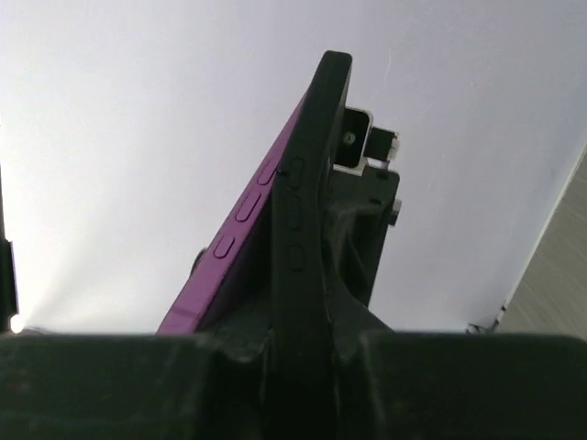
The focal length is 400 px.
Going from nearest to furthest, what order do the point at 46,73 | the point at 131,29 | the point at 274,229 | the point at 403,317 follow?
the point at 274,229 < the point at 131,29 < the point at 46,73 < the point at 403,317

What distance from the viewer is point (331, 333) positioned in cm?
7.9

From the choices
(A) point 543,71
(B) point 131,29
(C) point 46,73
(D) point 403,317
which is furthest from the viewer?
(D) point 403,317

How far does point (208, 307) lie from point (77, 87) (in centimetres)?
71.0

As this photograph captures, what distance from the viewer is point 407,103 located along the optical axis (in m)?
0.621

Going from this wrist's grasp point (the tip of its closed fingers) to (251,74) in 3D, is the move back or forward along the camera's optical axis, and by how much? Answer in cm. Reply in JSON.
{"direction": "forward", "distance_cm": 48.3}

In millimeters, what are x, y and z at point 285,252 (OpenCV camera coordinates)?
(-2, 8, 94)

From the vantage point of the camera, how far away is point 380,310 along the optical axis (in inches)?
30.60

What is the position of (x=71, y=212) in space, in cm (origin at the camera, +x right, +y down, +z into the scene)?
(-41.8, -1.4, 76.7)

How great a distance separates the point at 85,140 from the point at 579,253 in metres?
0.788

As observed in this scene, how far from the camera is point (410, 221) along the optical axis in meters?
0.698

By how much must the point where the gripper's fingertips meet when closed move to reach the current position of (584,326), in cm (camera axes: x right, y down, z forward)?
(35.0, 11.3, 31.1)

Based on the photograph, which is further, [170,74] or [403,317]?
[403,317]

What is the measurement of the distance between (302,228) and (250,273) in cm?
2.0

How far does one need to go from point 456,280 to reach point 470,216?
129mm

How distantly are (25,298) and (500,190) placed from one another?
3.183ft

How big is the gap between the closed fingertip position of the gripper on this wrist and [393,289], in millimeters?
645

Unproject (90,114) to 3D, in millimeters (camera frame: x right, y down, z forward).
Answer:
(-344, -180, 687)

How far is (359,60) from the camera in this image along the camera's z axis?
60.6 cm

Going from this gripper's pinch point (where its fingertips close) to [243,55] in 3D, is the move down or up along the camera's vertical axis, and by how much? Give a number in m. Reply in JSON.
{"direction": "up", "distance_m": 0.274}

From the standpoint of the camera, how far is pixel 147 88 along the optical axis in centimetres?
65.8

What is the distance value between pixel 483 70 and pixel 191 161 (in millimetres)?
498

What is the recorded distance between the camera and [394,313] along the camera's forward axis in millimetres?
776

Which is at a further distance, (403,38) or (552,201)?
(552,201)

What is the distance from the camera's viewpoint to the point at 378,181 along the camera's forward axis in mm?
231

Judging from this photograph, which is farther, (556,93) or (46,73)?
(46,73)

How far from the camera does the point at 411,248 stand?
0.718 m
